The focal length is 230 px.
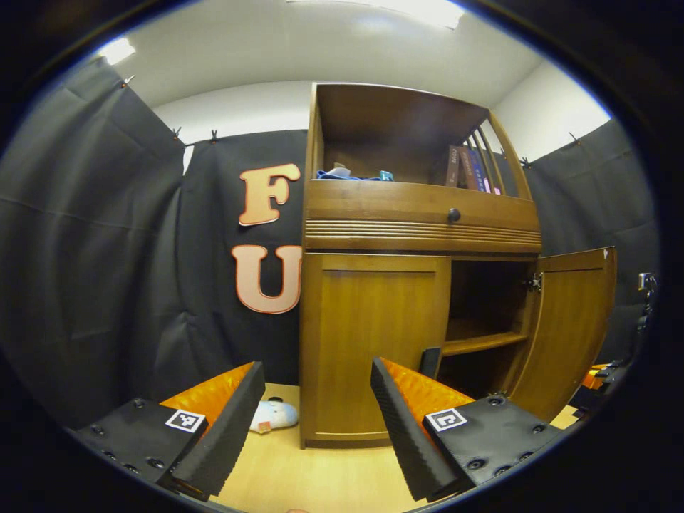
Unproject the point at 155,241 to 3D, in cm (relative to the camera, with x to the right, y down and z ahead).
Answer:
(-75.6, -7.6, 70.2)

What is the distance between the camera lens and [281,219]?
934 millimetres

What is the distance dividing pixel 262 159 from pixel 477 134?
1005 mm

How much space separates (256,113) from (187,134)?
60.3 centimetres

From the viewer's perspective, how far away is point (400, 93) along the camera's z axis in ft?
1.811

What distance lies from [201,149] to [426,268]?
1.292 m

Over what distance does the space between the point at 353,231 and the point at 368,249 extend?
44mm

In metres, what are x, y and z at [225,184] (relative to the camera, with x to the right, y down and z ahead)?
(-0.556, -0.405, 0.951)

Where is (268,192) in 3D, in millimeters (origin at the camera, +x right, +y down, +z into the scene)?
(-325, -328, 947)

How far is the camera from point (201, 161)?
37.66 inches

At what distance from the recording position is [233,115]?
134.5 centimetres

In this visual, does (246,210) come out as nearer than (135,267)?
No

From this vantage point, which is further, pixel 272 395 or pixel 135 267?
pixel 272 395

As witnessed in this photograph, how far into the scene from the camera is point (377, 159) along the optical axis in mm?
858

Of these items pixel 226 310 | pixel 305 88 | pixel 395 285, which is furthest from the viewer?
pixel 305 88

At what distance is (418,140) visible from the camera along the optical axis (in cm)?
81.4

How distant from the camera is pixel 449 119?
0.641 meters

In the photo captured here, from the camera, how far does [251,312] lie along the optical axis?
89.1 centimetres

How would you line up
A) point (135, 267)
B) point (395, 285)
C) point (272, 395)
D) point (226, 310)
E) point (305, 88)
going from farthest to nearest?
point (305, 88) > point (226, 310) > point (272, 395) > point (135, 267) > point (395, 285)

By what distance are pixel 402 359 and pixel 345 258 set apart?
0.849ft

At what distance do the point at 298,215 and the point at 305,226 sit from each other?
0.546 metres

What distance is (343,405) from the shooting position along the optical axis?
0.394 m

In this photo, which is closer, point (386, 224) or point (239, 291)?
point (386, 224)
